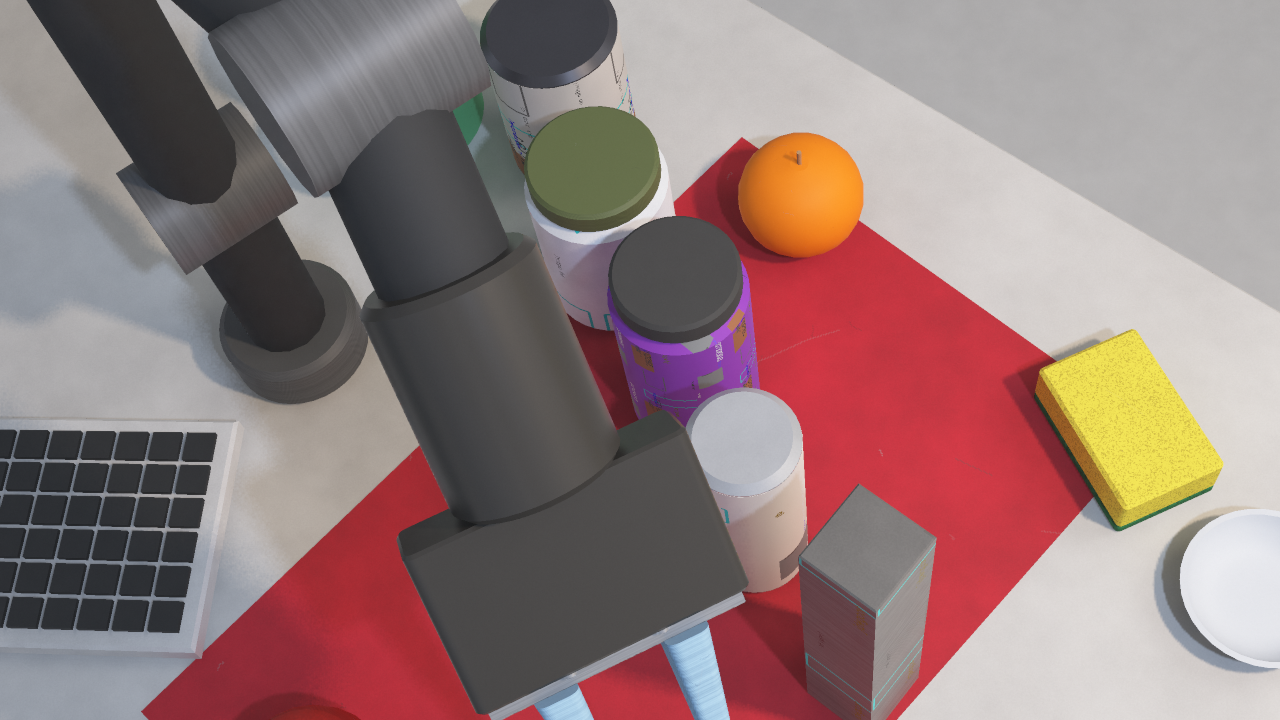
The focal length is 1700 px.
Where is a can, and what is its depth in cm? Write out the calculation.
Position in the image: (552, 62)
Opposite edges: (494, 91), (623, 55)
Size in the image = √((623 − 494)² + (91 − 55)²) = 134 px
Actual size ≈ 7.1 cm
Distance = focal length × actual size / size in the image = 1700 × 7.1 / 134 = 90.1 cm
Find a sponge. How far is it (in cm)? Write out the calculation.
Position in the image: (1127, 430)
Opposite edges: (1080, 351), (1174, 506)
Size in the image = √((1174 − 1080)² + (506 − 351)²) = 181 px
Actual size ≈ 8.9 cm
Distance = focal length × actual size / size in the image = 1700 × 8.9 / 181 = 83.6 cm
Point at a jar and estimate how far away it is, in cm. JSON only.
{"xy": [592, 199], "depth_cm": 83.6}
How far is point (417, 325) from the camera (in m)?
0.51
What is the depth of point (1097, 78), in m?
2.03
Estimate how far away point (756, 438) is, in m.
0.75
